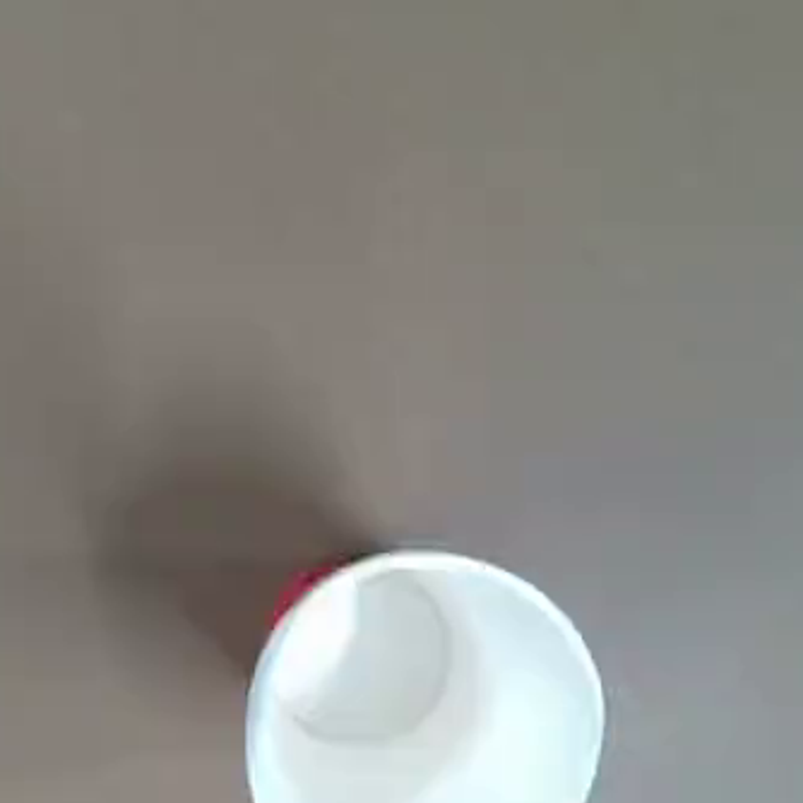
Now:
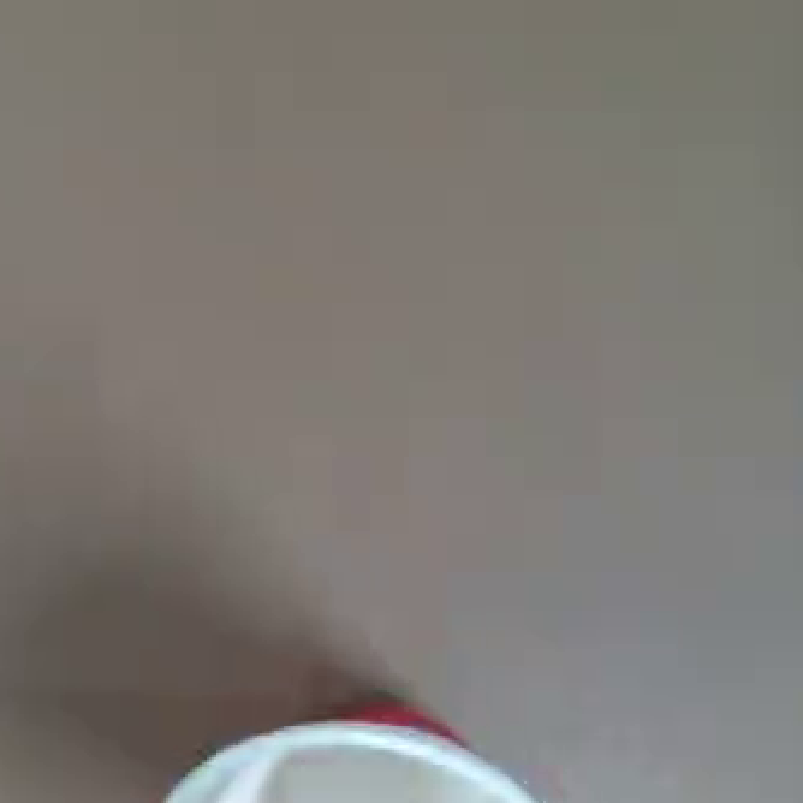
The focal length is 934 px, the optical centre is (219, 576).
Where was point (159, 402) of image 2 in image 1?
[157, 285]
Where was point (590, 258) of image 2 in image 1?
[525, 147]
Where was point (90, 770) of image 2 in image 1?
[109, 597]
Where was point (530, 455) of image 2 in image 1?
[474, 322]
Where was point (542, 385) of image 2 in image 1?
[484, 261]
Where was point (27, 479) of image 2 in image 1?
[49, 354]
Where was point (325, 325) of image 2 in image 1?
[297, 214]
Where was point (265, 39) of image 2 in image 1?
out of view
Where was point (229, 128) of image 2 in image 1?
[210, 42]
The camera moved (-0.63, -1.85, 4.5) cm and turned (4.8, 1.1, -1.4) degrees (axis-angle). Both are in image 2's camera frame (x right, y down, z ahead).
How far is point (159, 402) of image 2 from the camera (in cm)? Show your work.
In image 1: (157, 285)
Lens distortion: small
With the camera's turn undone = (157, 285) rotated by (-4.8, -1.1, 1.4) degrees = (147, 367)
Parallax in y = 367 − 402 = -35 px
Pixels from centre = 367 − 576 = -209 px
Depth = (focal length × move down − pixels from centre × move ahead) / parallax = (934 × (-1.85) − (-209) × 4.5) / (-35) = (-1727.9 − (-940.5)) / (-35) = -787.4 / (-35) = 22.5 cm
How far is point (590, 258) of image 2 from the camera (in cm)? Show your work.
In image 1: (525, 147)
Lens distortion: small
With the camera's turn undone = (525, 147) rotated by (-4.8, -1.1, 1.4) degrees = (504, 248)
Parallax in x = 504 − 590 = -86 px
Pixels from centre = 504 − 219 = 285 px
Depth = (focal length × move right − pixels from centre × move ahead) / parallax = (934 × (-0.63) − 285 × 4.5) / (-86) = (-588.42 − 1282.5) / (-86) = -1870.92 / (-86) = 21.8 cm
